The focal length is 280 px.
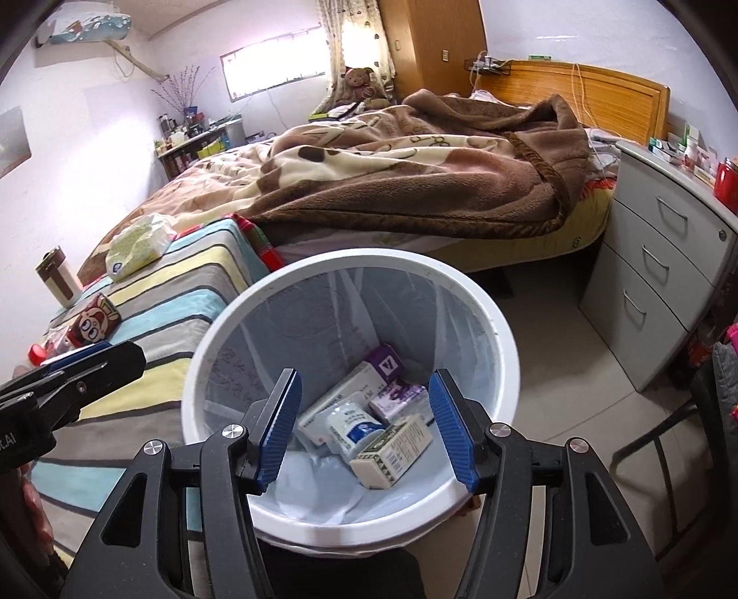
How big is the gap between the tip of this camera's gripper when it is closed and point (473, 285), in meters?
0.123

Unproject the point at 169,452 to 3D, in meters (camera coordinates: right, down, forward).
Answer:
(-0.058, 0.045, 0.063)

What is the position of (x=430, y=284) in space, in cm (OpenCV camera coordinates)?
(5.8, -1.8, 23.8)

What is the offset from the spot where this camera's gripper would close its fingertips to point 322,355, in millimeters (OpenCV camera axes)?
(-45, 18, 175)

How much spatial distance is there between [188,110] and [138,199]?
1059 millimetres

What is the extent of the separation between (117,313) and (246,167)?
85.2cm

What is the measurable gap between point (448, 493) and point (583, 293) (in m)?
0.923

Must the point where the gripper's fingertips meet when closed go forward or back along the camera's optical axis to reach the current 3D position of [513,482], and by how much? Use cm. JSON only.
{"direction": "back", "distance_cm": 7.6}

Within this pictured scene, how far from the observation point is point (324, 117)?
1915 millimetres

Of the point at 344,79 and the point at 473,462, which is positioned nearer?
the point at 473,462

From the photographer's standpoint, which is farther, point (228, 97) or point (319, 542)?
point (228, 97)

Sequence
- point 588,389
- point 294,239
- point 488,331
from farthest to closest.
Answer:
point 588,389 → point 294,239 → point 488,331

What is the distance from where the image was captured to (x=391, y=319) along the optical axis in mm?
295

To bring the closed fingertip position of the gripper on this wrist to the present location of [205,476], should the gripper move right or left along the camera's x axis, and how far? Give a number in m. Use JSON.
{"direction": "left", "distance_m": 0.041}

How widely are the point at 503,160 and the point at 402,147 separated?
316 millimetres

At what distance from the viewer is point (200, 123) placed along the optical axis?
1.885 metres

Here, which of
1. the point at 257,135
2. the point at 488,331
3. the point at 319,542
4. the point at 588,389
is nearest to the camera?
the point at 319,542

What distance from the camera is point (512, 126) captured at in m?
0.641

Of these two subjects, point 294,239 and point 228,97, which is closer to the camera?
point 294,239

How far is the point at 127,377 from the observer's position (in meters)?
0.092

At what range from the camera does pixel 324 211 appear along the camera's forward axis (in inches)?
19.00

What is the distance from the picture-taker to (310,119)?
1.951 metres

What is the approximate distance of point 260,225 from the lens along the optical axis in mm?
487

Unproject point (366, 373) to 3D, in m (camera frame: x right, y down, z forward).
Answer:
(0.004, 0.072, 0.297)

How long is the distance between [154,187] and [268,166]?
1862 mm

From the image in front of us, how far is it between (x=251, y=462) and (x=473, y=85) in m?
2.015

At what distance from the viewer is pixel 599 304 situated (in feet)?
2.097
